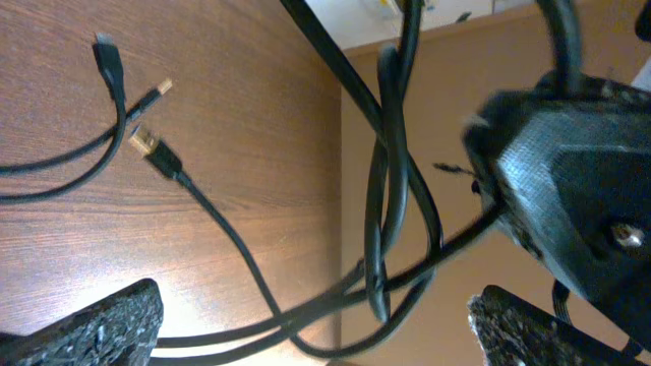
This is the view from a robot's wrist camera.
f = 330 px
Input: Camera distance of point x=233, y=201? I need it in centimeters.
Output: 51.2
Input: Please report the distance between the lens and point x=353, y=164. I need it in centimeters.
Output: 86.4
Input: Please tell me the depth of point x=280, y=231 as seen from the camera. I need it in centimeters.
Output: 62.2
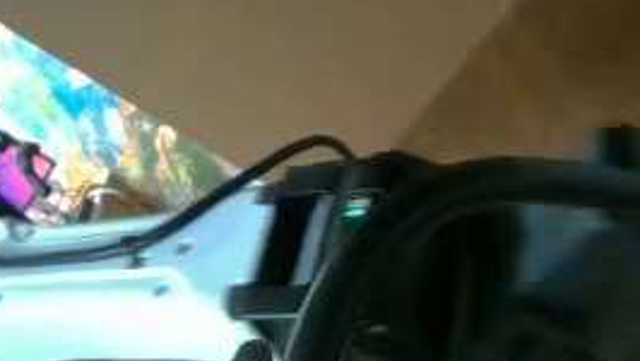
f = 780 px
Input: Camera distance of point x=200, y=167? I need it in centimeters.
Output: 269.5
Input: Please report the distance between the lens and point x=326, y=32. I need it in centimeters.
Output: 97.9
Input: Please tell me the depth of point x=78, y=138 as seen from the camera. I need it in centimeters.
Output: 259.9
